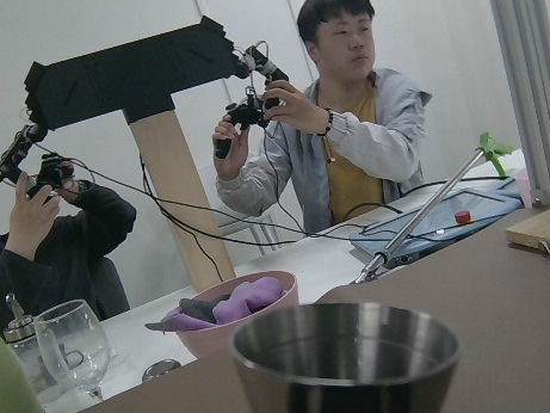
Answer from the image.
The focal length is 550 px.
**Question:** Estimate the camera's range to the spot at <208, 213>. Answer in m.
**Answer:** 1.22 m

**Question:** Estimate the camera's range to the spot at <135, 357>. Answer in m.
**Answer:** 0.90 m

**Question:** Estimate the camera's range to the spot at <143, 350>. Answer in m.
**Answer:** 0.93 m

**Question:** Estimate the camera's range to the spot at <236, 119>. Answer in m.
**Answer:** 1.19 m

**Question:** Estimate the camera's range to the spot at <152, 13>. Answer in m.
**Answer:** 2.35 m

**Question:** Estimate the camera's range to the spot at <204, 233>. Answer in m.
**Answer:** 1.22 m

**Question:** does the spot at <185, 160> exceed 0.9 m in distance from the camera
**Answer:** yes

